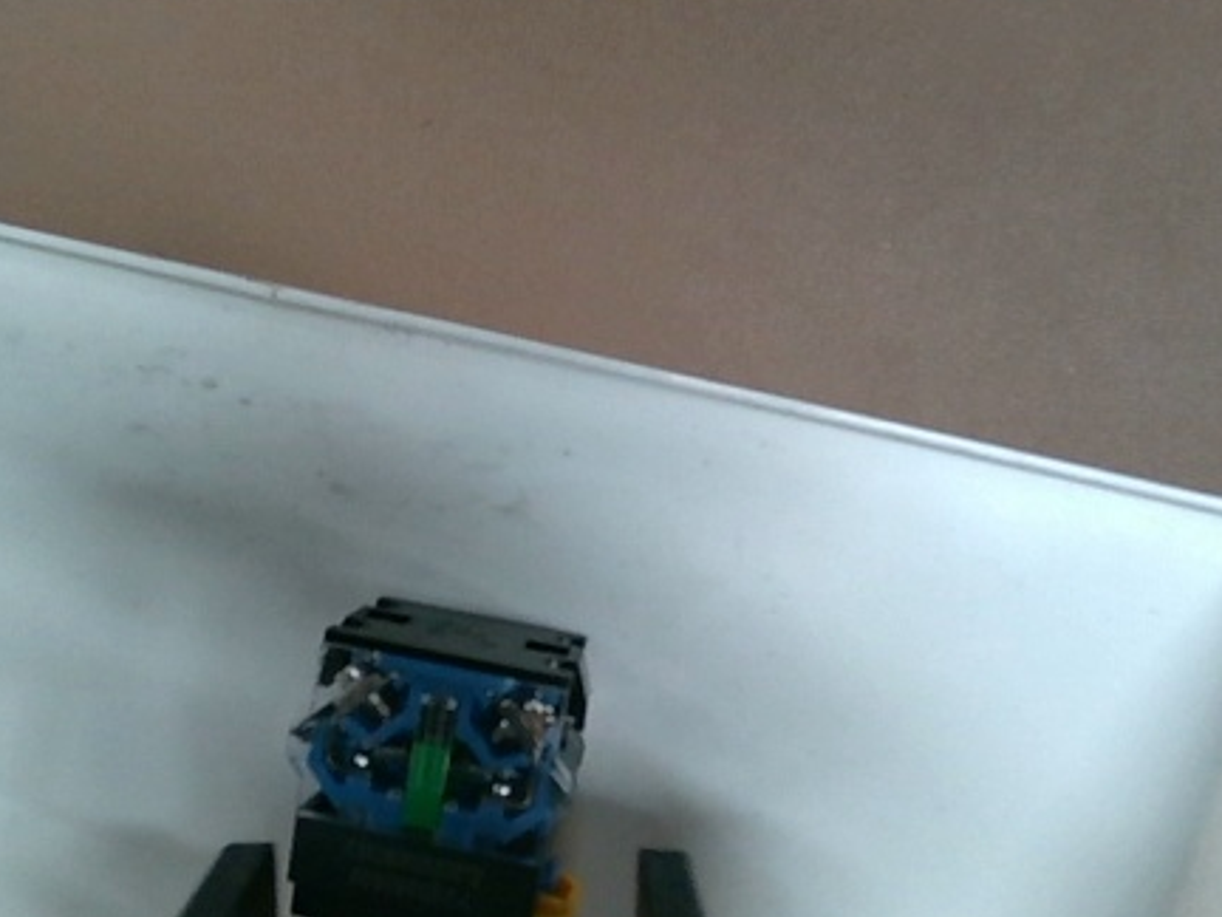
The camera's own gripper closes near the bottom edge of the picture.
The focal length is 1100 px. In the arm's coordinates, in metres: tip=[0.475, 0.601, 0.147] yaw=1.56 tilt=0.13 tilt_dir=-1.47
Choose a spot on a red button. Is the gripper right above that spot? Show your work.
Red button: at (428, 884)
Going straight down, the gripper lands at: (461, 904)
Error right in the picture ≈ 0.001 m
Error up in the picture ≈ 0.016 m
Picture right, in the arm's axes = (cos(yaw), sin(yaw)) = (cos(1.56), sin(1.56)) = (0.011, 1.000)
Picture up, in the arm's axes = (-sin(yaw), cos(yaw)) = (-1.000, 0.011)
Move = error right × picture right + error up × picture up = 0.001 × (0.011, 1.000) + 0.016 × (-1.000, 0.011) = (-0.016, 0.001) m
New position = tip + move = (0.475, 0.601) + (-0.016, 0.001) = (0.459, 0.602) m
Distance to move = √((-0.016)² + 0.001²) = 0.016 m
Lined up (within 0.02 m)? 0.016 < 0.02, so yes
